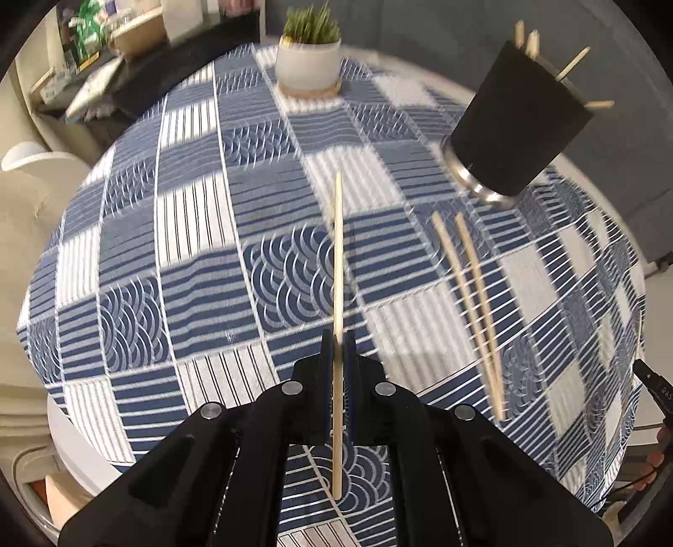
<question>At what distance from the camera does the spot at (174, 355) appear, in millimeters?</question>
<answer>172 millimeters</answer>
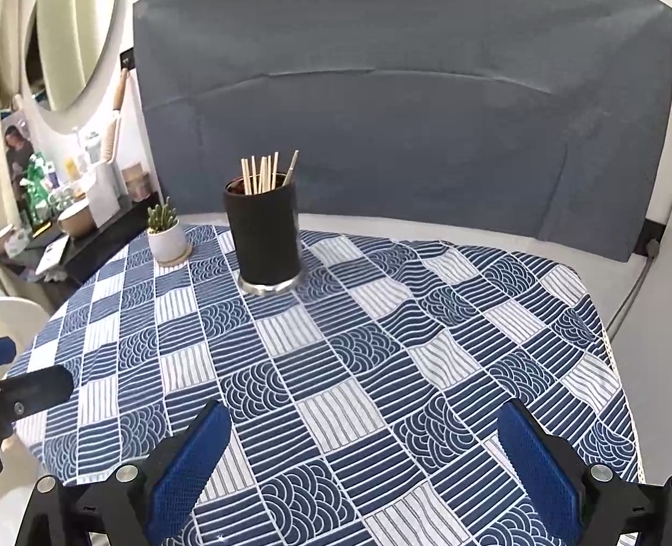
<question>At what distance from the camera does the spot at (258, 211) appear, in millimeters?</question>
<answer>438 millimeters</answer>
